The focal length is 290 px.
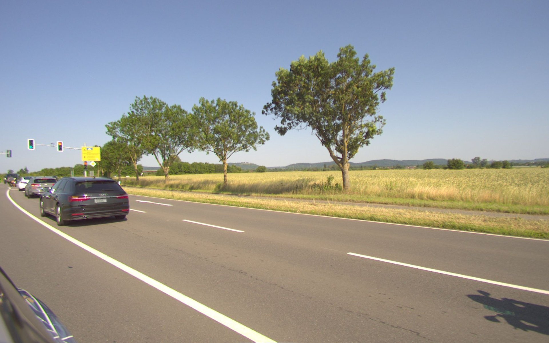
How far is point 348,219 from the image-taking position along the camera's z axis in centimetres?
971

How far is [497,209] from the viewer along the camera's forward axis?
12.3 meters

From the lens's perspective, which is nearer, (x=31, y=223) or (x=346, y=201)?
(x=31, y=223)

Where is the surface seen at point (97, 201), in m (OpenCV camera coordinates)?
(-4.70, 0.81, 7.77)

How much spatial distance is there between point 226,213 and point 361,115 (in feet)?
43.8

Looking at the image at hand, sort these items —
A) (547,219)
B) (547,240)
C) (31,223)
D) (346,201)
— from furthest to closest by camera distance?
1. (346,201)
2. (547,219)
3. (31,223)
4. (547,240)

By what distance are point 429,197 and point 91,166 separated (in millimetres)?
43584

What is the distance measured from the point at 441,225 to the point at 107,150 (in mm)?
65105

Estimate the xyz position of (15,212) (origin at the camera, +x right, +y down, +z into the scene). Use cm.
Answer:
(-1068, 172, 1197)

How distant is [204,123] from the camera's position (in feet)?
88.8

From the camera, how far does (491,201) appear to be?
14.1 metres

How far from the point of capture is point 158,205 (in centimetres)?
1473

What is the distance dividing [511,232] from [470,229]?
2.80ft

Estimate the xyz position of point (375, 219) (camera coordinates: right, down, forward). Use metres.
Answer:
(3.44, 1.58, 9.37)

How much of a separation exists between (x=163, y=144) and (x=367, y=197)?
3028cm

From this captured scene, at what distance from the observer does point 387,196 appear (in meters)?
17.8

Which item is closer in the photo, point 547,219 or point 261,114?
point 547,219

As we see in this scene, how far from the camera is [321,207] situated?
45.5 feet

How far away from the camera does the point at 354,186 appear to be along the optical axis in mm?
22221

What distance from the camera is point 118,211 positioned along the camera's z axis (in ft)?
27.3

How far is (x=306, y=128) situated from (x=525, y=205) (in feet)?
44.2

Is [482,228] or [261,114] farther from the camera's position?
[261,114]

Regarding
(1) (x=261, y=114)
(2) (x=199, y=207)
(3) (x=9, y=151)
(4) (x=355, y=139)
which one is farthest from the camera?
(3) (x=9, y=151)
